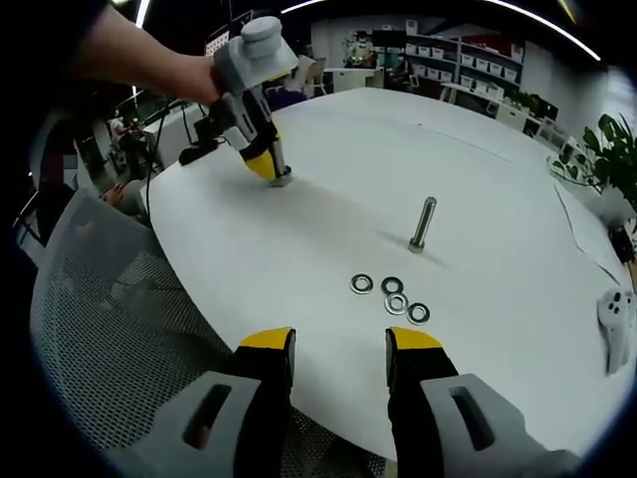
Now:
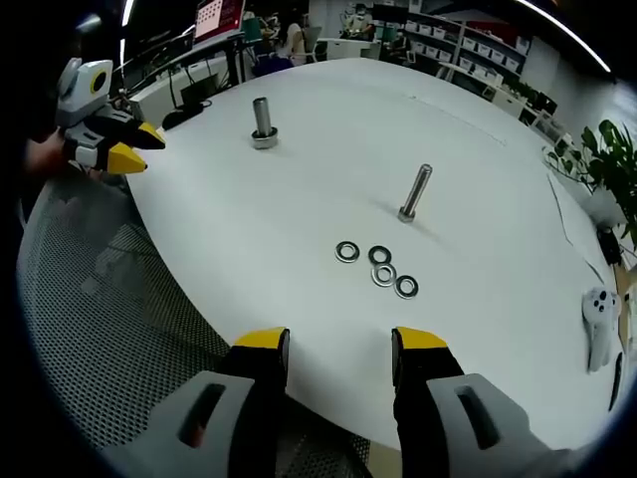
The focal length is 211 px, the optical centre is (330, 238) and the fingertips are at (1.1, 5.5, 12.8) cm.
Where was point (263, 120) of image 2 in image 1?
[277, 160]
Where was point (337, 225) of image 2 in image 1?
[349, 259]
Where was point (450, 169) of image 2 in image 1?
[457, 195]
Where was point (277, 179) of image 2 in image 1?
[291, 217]
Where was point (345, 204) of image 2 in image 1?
[357, 239]
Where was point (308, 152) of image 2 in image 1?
[320, 190]
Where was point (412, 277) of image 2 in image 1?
[423, 304]
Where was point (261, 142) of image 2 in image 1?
[275, 181]
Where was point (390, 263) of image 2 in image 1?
[402, 292]
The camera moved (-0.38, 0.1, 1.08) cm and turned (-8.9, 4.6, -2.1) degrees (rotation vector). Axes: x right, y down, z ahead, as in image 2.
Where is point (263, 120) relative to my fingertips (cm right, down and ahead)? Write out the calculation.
In image 1: (277, 160)
Lens distortion: too large to triangulate
Depth ≈ 22.8 cm
Right of the camera ≈ -8.6 cm
Down from the camera ≈ -14.9 cm
Offset = (right, down, depth) - fingertips = (-8.6, -14.9, 22.8) - (1.1, 5.5, 12.8) = (-9.7, -20.4, 10.0) cm
Would the fingertips close on that exact spot? no
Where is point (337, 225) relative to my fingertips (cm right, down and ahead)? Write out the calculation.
In image 1: (349, 259)
Lens distortion: small
Corrected for the turn = (349, 259) rotated by (8.9, -4.6, 2.1) degrees = (332, 226)
Shift in x = 332 - 337 = -5 px, too small to triangulate
Depth ≈ 18.9 cm
Right of the camera = (x - centre x) · depth / focal length = (337 - 330) · 18.9 / 211 = 0.6 cm
Down from the camera = (y - centre y) · depth / focal length = (225 - 238) · 18.9 / 211 = -1.2 cm
Offset = (right, down, depth) - fingertips = (0.6, -1.2, 18.9) - (1.1, 5.5, 12.8) = (-0.5, -6.7, 6.1) cm
Would the fingertips close on that exact spot? no
